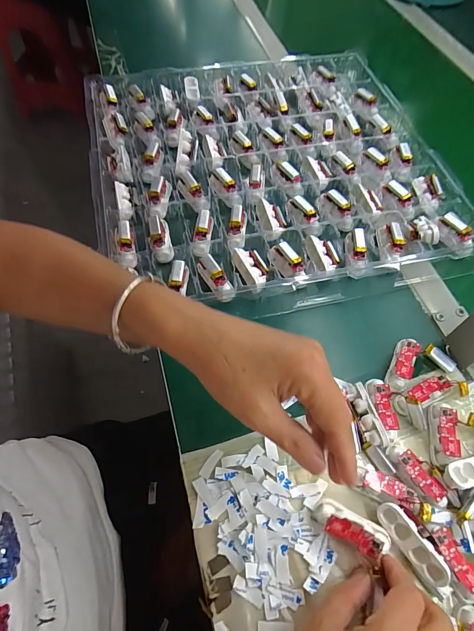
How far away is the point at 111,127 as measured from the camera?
530 millimetres

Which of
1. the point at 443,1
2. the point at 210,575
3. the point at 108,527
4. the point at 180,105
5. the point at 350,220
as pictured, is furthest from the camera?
the point at 443,1

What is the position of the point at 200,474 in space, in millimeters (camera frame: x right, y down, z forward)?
(-32, 143, 304)

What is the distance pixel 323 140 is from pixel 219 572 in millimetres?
539

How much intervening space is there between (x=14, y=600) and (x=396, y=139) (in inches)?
26.10

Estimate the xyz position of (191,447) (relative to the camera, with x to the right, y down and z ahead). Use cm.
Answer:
(-4.2, 12.3, 31.7)

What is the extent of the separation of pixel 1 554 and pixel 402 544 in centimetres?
29.3

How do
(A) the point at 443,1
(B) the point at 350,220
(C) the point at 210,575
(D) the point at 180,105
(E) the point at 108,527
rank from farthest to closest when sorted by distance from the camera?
(A) the point at 443,1, (D) the point at 180,105, (B) the point at 350,220, (E) the point at 108,527, (C) the point at 210,575

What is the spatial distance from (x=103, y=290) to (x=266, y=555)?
244 millimetres

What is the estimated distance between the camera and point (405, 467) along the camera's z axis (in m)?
0.293

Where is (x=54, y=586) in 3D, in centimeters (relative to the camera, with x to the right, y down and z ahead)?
(-15.7, 23.4, 29.1)

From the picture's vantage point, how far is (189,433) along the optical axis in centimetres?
32.0

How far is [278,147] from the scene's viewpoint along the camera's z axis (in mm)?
507

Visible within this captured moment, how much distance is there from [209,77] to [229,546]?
66.1 centimetres

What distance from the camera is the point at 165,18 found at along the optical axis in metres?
1.291

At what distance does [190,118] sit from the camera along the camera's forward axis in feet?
1.848

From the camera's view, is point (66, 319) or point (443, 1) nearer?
point (66, 319)

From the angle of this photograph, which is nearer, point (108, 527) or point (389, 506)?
point (389, 506)

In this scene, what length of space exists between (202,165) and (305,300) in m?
0.232

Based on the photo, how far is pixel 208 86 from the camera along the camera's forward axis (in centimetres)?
61.9

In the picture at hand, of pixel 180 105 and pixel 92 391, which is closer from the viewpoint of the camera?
pixel 180 105

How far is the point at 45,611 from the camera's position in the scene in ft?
0.908

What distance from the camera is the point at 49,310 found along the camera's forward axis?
0.965 feet
